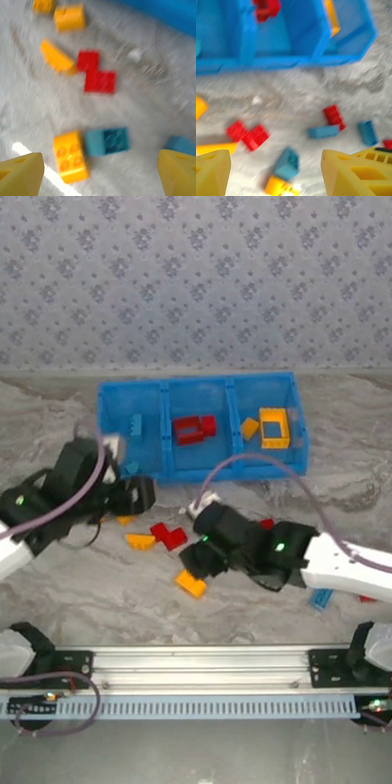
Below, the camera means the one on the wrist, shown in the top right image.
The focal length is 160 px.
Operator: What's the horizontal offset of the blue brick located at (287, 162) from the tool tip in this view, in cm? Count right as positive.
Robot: 2.2
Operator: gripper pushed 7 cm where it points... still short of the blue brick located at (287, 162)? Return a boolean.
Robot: true
